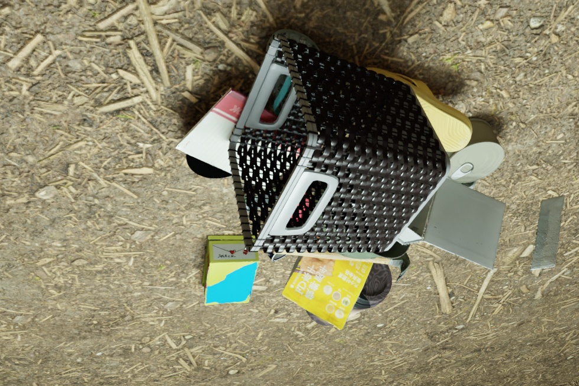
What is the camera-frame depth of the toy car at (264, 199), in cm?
116.4
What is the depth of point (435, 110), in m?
0.96
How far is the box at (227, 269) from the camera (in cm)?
134.4
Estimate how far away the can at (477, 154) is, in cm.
116.0
